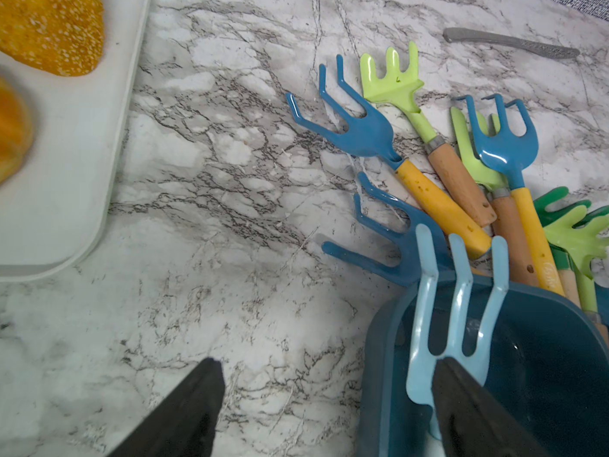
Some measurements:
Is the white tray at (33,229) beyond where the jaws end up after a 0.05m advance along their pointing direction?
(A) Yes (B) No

A

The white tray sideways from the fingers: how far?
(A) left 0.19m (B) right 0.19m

A

